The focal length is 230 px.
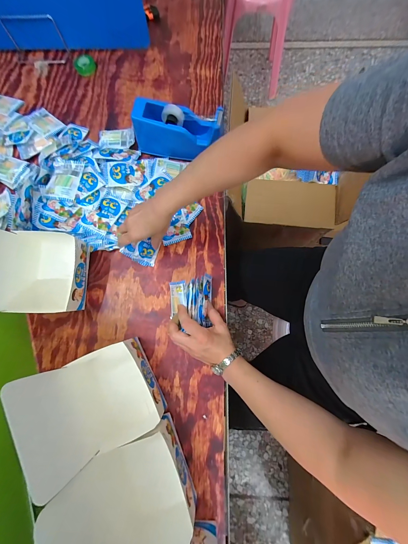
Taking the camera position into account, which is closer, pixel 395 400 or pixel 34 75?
pixel 395 400

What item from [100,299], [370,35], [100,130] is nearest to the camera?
[100,299]

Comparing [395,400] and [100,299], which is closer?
[395,400]

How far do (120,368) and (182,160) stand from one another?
1.618ft

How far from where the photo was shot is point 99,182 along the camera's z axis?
1.681ft

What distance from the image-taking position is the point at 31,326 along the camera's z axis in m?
0.483

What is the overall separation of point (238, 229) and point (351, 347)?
0.505 metres

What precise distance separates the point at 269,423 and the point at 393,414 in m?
0.184

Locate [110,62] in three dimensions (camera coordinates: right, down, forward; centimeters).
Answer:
(-27.8, -62.0, 67.2)

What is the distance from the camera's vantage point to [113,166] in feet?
1.716

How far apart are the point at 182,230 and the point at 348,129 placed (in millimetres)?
351

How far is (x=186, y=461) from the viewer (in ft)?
1.336

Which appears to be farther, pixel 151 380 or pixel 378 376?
pixel 151 380

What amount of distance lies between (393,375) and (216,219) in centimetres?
41.6

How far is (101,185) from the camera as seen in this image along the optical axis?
51.3 cm

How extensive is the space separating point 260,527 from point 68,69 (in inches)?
67.37

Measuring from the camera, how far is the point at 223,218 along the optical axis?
1.727ft

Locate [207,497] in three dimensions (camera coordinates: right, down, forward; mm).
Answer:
(6, 400, 402)

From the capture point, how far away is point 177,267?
19.57 inches

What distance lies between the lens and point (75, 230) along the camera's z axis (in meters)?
0.477

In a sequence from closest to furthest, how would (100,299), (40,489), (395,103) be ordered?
1. (395,103)
2. (40,489)
3. (100,299)

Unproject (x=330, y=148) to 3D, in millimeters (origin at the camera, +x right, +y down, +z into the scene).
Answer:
(134, -131, 240)

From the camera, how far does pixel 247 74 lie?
1524 millimetres
